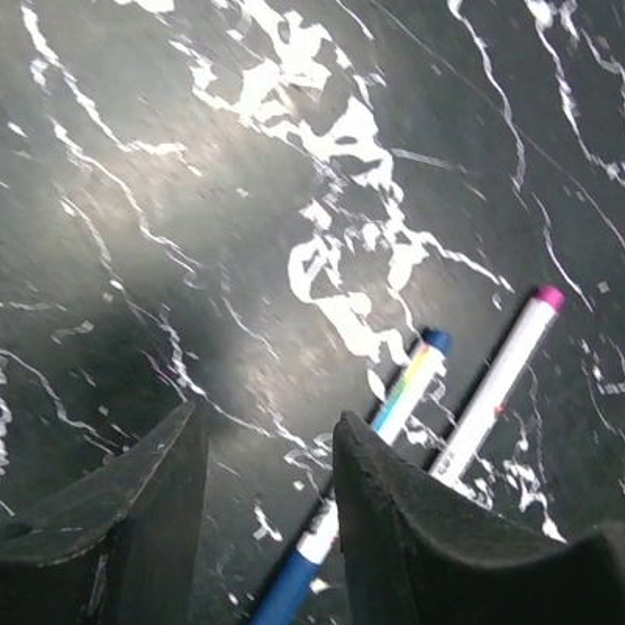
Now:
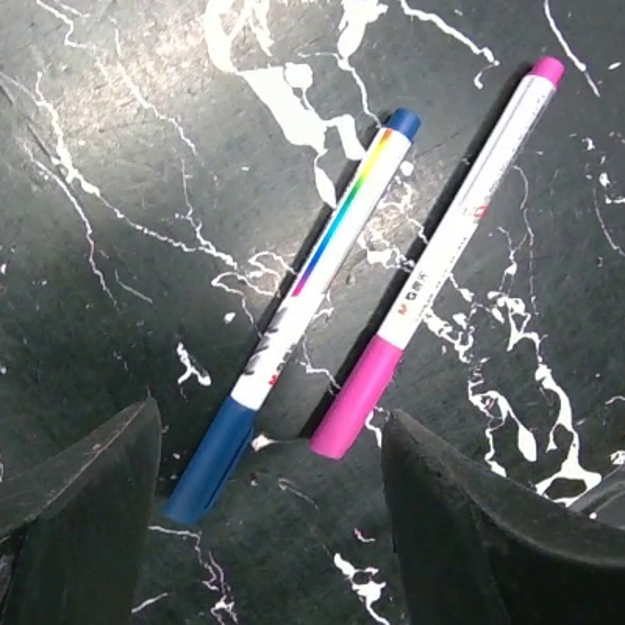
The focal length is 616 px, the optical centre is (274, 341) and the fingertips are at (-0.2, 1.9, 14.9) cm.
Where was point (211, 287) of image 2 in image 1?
[284, 463]
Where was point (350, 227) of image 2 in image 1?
[398, 418]
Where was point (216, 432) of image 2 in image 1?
[284, 579]
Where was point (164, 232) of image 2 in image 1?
[251, 421]
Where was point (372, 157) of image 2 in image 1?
[415, 365]
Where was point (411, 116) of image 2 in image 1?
[445, 335]
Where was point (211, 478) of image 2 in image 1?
[278, 617]
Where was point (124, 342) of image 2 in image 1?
[214, 506]
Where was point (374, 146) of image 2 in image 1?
[416, 356]
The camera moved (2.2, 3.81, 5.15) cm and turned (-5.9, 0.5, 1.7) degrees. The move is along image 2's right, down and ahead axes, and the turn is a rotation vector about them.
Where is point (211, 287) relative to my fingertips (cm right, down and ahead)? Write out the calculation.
In image 1: (284, 463)
Lens distortion: small
Without the rotation = (284, 463) rotated by (5.9, -0.5, -1.7) degrees = (281, 398)
Shift in y = 398 − 287 = 111 px
Pixels from centre = 398 − 341 = 57 px
Depth = (focal length × move down − pixels from centre × move ahead) / shift = (616 × 3.81 − 57 × 5.15) / 111 = (2346.96 − 293.55) / 111 = 2053.41 / 111 = 18.5 cm
Right of the camera = (x − centre x) × depth / focal length = (211 − 274) × 18.5 / 616 = -1.9 cm
Down from the camera = (y − centre y) × depth / focal length = (287 − 341) × 18.5 / 616 = -1.6 cm
Offset = (right, down, depth) − fingertips = (-1.9, -1.6, 18.5) − (-0.2, 1.9, 14.9) = (-1.7, -3.5, 3.6) cm
Between the fingers? no
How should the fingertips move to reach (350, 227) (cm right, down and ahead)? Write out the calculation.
In image 1: (398, 418)
Lens distortion: small
Without the rotation = (398, 418) rotated by (5.9, -0.5, -1.7) degrees = (393, 351)
Shift in y = 351 − 227 = 124 px
Pixels from centre = 351 − 341 = 10 px
Depth = (focal length × move down − pixels from centre × move ahead) / shift = (616 × 3.81 − 10 × 5.15) / 124 = (2346.96 − 51.5) / 124 = 2295.46 / 124 = 18.5 cm
Right of the camera = (x − centre x) × depth / focal length = (350 − 274) × 18.5 / 616 = 2.3 cm
Down from the camera = (y − centre y) × depth / focal length = (227 − 341) × 18.5 / 616 = -3.4 cm
Offset = (right, down, depth) − fingertips = (2.3, -3.4, 18.5) − (-0.2, 1.9, 14.9) = (2.5, -5.3, 3.6) cm
Between the fingers? no
